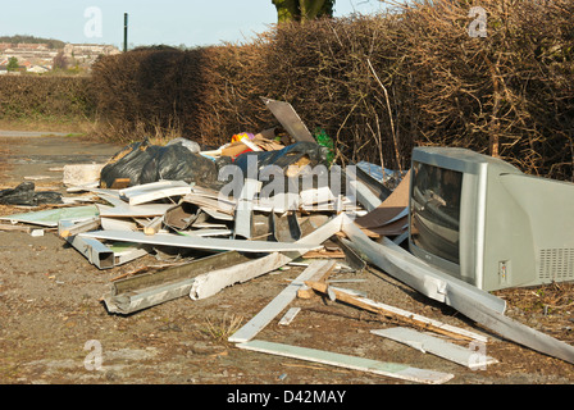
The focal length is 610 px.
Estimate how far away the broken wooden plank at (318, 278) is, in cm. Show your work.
Opposite edges: (333, 260), (300, 299)
Real size: about 38.1 cm
Size in pixels = sqrt((333 - 300)^2 + (299 - 260)^2) = 51 px
Distance = focal length * real size / size in pixels = 610 * 38.1 / 51 = 455.7 cm
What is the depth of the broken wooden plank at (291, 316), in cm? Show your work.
Opposite edges: (296, 307), (282, 325)
Real size: about 15.8 cm
Size in pixels = sqrt((296 - 282)^2 + (325 - 307)^2) = 23 px
Distance = focal length * real size / size in pixels = 610 * 15.8 / 23 = 419.0 cm
